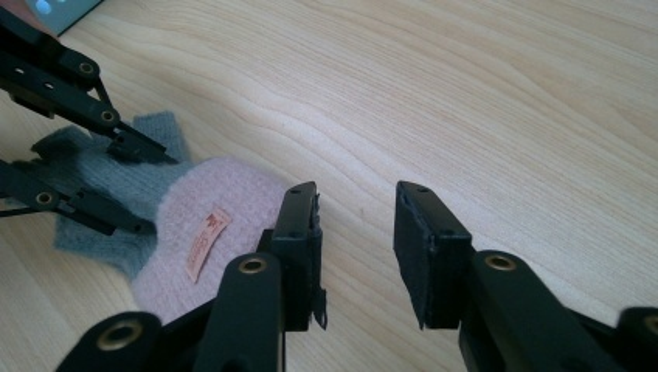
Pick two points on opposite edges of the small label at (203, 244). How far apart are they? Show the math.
Real size ≈ 2.9 cm
Edge pixels: (187, 273), (222, 211)
Size in pixels = √((222 - 187)² + (273 - 211)²) = 71 px
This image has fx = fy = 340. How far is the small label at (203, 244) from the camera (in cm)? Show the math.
Depth = focal length · real size / size in pixels = 340 · 2.9 / 71 = 13.9 cm
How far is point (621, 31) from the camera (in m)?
0.209
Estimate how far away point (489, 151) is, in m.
0.186
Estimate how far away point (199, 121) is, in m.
0.220
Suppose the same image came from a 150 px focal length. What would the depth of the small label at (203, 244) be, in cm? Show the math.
Depth = focal length · real size / size in pixels = 150 · 2.9 / 71 = 6.1 cm
